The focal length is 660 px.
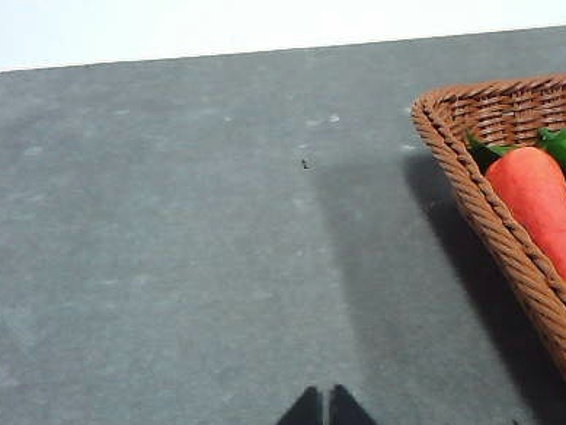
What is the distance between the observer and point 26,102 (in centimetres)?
65.4

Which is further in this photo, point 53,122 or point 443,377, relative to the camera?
point 53,122

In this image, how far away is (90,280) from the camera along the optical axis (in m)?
0.381

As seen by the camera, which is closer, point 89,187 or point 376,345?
point 376,345

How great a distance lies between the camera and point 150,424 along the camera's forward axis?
282mm

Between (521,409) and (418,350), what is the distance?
0.055 metres

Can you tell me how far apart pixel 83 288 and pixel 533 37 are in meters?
0.546

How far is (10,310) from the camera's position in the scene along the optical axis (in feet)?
1.191

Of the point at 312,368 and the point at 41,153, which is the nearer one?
the point at 312,368

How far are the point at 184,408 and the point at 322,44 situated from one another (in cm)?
52.9

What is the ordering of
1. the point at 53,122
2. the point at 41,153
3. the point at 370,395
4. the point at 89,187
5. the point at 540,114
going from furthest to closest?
1. the point at 53,122
2. the point at 41,153
3. the point at 89,187
4. the point at 540,114
5. the point at 370,395

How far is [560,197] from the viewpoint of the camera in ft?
1.055

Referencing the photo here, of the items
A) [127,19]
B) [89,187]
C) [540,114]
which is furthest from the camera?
[127,19]

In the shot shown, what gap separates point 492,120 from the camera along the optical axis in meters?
0.411

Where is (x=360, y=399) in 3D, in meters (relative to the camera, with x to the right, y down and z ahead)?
(0.033, 0.081, 0.281)

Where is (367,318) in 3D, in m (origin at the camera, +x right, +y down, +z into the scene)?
(0.042, 0.053, 0.327)

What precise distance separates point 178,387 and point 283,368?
0.048 metres

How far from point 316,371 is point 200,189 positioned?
20.1 centimetres

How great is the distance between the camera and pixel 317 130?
0.537 m

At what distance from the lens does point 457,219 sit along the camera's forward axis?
40.0cm

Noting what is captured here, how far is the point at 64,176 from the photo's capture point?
1.649ft

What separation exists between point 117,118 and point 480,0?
0.406m

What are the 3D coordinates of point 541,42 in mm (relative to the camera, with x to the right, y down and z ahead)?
(268, -176, 681)
